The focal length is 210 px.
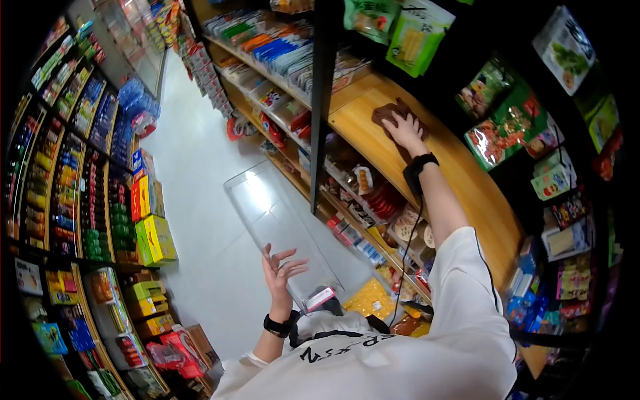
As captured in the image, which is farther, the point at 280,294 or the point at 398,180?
the point at 398,180

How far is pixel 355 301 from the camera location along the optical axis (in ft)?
3.758

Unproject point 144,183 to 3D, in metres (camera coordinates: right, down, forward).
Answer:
(-1.299, -0.098, 1.142)

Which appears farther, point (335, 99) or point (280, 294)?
point (335, 99)

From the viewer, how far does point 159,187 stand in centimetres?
132.0

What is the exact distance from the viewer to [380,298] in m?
1.164

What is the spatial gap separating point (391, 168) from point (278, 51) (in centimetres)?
46.9

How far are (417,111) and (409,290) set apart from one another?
3.050ft

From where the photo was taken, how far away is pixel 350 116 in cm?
48.8

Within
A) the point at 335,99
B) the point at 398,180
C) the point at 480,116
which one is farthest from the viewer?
the point at 335,99

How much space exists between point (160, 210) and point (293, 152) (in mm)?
1159

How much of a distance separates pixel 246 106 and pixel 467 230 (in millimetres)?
1115

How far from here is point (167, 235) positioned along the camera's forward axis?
3.826 ft

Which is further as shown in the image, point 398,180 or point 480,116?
point 398,180

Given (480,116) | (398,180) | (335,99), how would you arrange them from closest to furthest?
(480,116)
(398,180)
(335,99)

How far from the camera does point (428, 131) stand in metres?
0.490

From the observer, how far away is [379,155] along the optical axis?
0.457 m

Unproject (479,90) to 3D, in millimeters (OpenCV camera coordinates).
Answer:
(321, -207, 264)

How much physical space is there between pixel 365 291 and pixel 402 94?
1112 mm

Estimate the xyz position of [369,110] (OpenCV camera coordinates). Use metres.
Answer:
(0.141, -0.228, 0.498)

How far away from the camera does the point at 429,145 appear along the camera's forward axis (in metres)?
0.473

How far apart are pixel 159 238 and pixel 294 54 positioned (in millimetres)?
1345

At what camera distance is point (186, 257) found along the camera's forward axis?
44.44 inches
